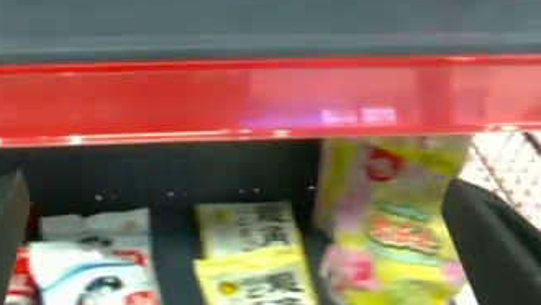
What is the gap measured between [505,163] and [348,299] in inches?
8.96

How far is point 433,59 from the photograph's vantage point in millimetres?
287

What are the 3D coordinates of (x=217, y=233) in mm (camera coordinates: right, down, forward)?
(-68, 103, 676)

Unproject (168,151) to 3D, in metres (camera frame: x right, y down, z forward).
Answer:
(-0.127, -0.001, 0.657)

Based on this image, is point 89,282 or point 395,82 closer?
point 395,82

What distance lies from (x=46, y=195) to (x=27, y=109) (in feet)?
1.491

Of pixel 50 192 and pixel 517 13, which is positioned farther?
pixel 50 192

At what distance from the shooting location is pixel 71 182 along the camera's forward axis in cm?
65.9

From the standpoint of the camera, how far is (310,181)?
2.390 ft

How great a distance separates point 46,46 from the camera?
0.256m

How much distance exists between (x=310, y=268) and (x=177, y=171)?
0.205 metres

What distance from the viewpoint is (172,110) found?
0.872 ft

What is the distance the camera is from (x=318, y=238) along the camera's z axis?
70.4 centimetres

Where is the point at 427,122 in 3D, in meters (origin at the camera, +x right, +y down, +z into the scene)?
(0.079, -0.015, 0.296)

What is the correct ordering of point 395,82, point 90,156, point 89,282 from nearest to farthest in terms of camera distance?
point 395,82, point 89,282, point 90,156

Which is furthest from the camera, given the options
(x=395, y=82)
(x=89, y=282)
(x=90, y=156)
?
(x=90, y=156)

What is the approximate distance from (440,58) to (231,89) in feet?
0.345

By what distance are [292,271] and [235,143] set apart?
16.9 cm

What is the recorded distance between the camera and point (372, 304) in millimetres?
607

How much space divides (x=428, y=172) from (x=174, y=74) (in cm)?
37.7

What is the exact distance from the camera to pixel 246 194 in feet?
2.375

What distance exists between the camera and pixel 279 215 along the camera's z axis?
0.707 metres

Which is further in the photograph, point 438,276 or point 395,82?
point 438,276
